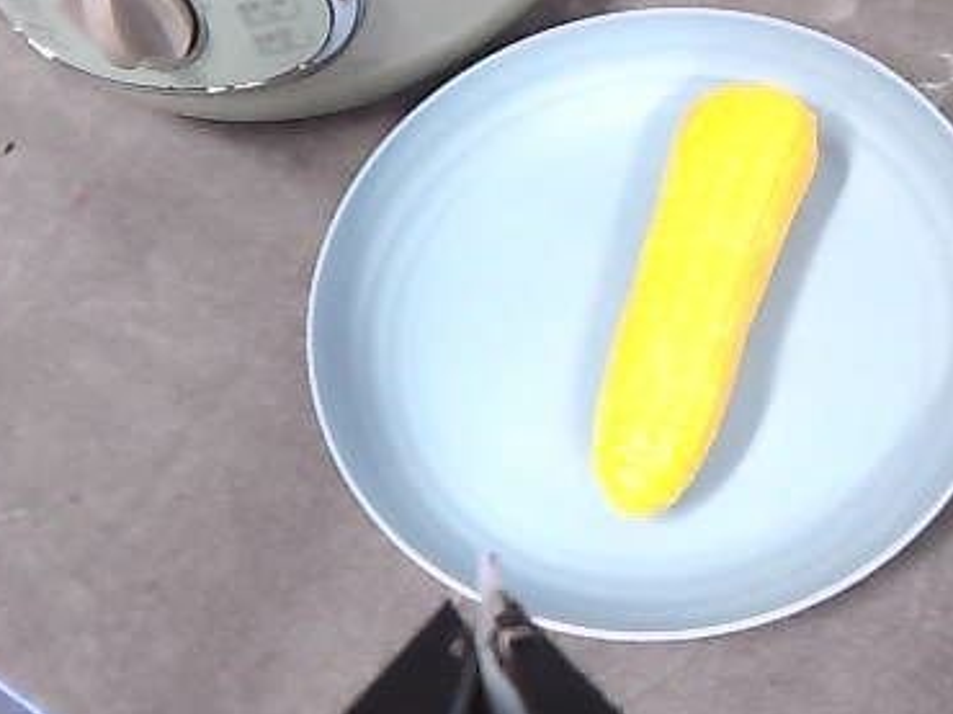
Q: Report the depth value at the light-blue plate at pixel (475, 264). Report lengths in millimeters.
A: 368 millimeters
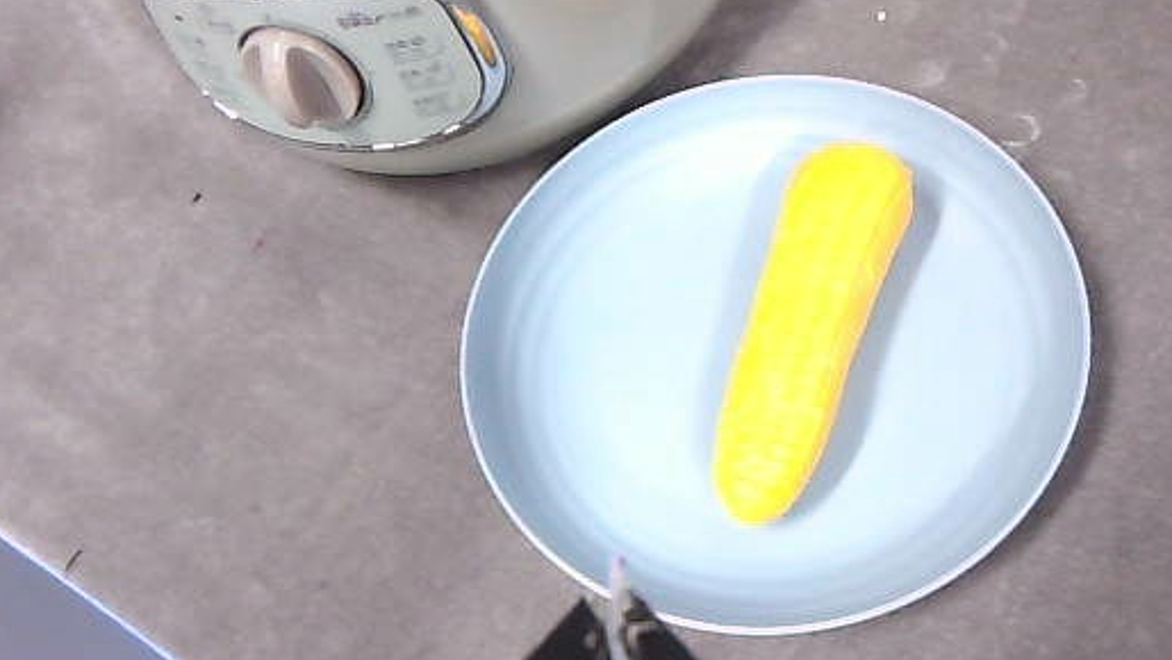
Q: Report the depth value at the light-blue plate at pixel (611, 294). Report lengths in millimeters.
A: 369 millimeters
